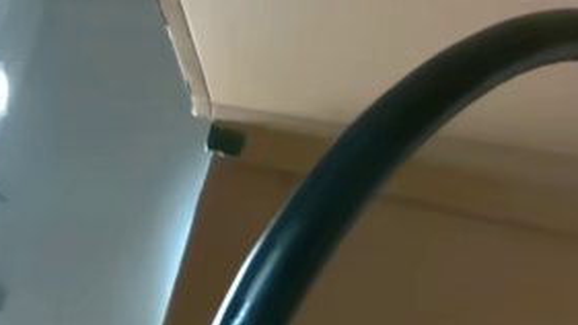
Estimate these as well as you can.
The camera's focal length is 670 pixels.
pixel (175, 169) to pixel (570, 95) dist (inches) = 79
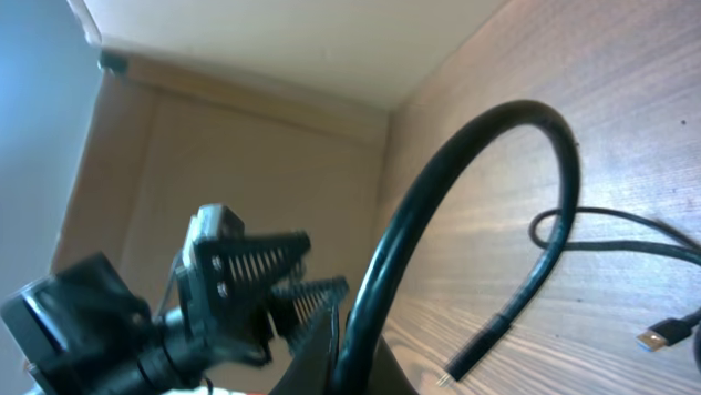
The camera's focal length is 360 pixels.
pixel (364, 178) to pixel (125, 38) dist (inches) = 28
